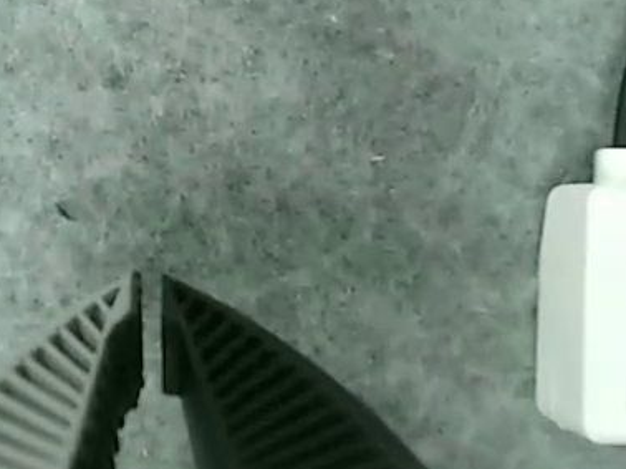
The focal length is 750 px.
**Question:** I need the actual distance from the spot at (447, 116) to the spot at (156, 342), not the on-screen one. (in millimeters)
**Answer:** 76 mm

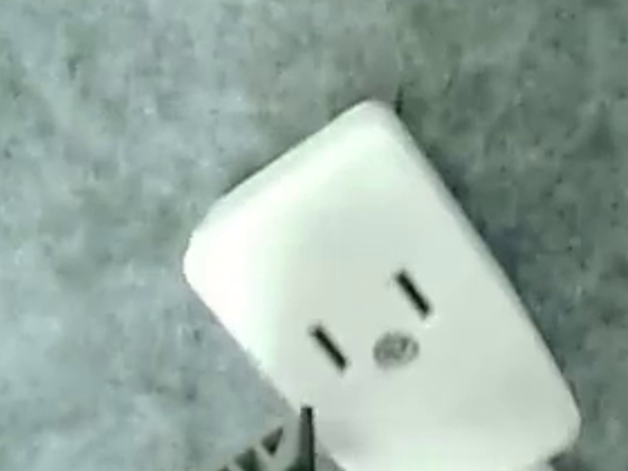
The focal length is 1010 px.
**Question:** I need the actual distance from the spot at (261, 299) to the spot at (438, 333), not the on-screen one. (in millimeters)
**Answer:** 23 mm

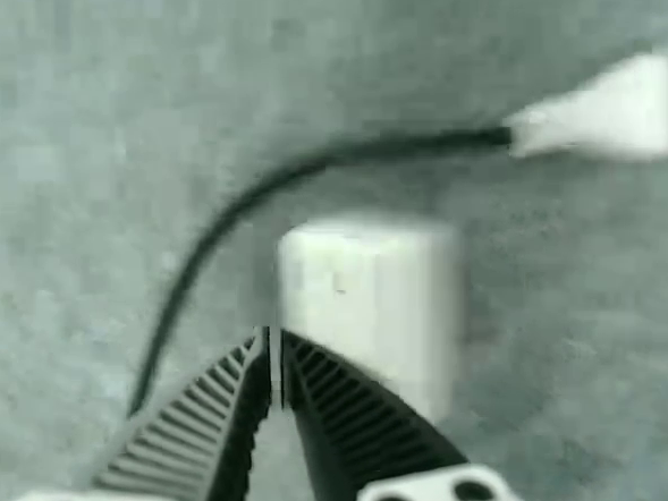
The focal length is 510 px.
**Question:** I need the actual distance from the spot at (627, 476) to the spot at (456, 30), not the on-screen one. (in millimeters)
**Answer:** 126 mm

